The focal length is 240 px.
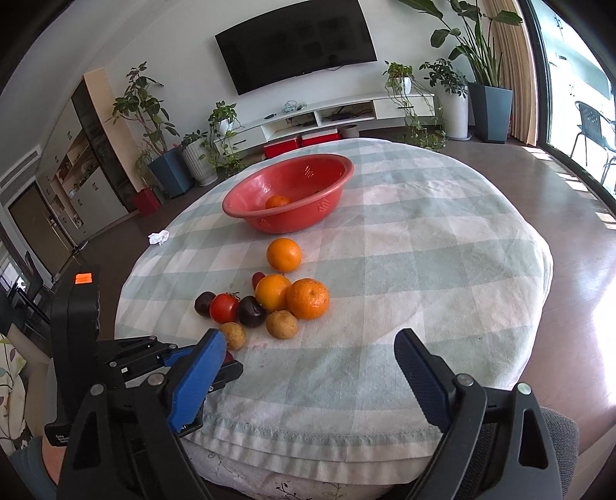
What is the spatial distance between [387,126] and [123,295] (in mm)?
2458

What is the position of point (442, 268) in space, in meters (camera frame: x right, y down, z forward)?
(0.133, 0.001, 0.207)

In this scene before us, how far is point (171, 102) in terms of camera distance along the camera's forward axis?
1.805 m

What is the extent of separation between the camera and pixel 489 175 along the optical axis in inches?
43.81

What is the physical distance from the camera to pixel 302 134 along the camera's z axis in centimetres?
199.1

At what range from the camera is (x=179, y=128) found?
2.029 m

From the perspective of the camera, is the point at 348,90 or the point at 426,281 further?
the point at 348,90

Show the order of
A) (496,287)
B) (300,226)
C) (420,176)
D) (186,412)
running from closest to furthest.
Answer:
(186,412) < (496,287) < (300,226) < (420,176)

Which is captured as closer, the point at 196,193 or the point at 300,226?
the point at 300,226

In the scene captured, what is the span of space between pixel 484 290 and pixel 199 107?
9.067 feet

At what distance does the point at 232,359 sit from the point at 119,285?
1.943 metres

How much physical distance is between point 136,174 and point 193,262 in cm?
305.2

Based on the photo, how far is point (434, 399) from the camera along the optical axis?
6.4 centimetres

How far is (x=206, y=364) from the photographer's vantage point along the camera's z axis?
8.6cm

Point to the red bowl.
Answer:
(327, 202)

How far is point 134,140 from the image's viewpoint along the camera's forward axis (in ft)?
7.056

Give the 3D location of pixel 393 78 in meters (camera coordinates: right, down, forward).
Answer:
(0.676, -1.504, 1.342)

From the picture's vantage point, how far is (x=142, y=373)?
15.2 cm
